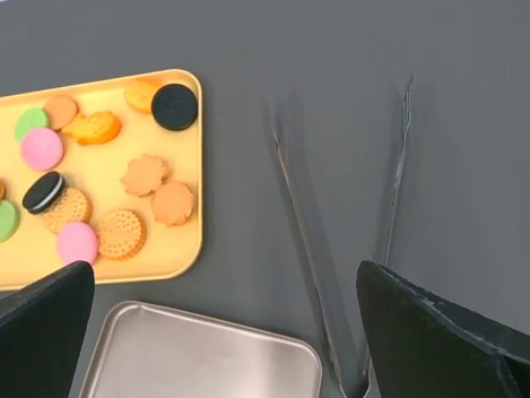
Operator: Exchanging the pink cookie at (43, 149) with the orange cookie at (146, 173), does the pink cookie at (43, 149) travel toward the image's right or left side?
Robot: right
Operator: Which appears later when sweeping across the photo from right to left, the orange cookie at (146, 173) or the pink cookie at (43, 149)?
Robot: the pink cookie
